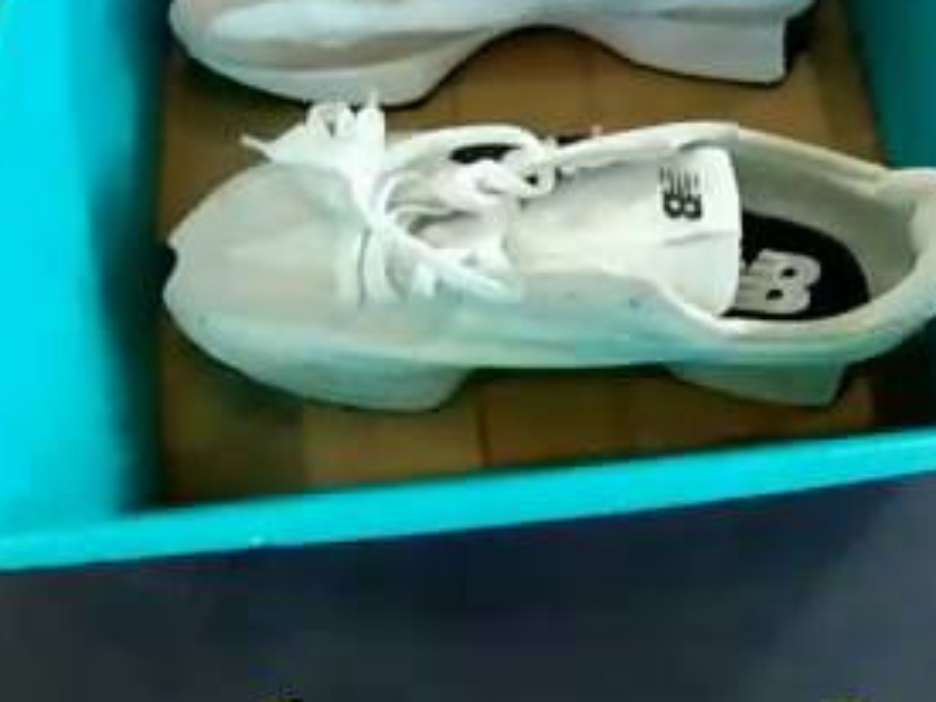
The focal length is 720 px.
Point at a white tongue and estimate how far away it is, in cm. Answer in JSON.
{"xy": [662, 219], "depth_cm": 19.7}
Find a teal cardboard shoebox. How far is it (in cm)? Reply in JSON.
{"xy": [86, 403], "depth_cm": 22.5}
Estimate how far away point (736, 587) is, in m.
0.313
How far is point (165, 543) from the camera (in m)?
0.156
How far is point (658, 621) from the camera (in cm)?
31.0
